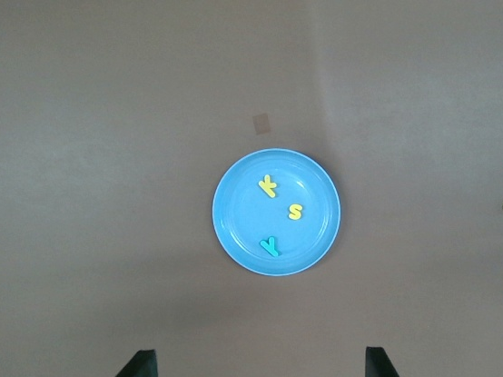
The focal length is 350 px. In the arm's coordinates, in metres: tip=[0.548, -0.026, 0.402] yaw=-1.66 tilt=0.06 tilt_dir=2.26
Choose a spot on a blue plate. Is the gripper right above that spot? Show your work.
Blue plate: pixel (277, 231)
Where the gripper would land: (289, 228)
Gap right in the image ≈ -0.019 m
Gap up in the image ≈ -0.004 m
Image right, in the arm's axes = (cos(yaw), sin(yaw)) = (cos(-1.66), sin(-1.66)) = (-0.089, -0.996)
Image up, in the arm's axes = (-sin(yaw), cos(yaw)) = (0.996, -0.089)
Move = gap right × image right + gap up × image up = -0.019 × (-0.089, -0.996) + (-0.004) × (0.996, -0.089) = (-0.002, 0.019) m
Target = tip + move = (0.548, -0.026) + (-0.002, 0.019) = (0.546, -0.007) m
Length of the move = √((-0.002)² + 0.019²) = 0.019 m
Lined up (within 0.02 m)? 0.019 < 0.02, so yes
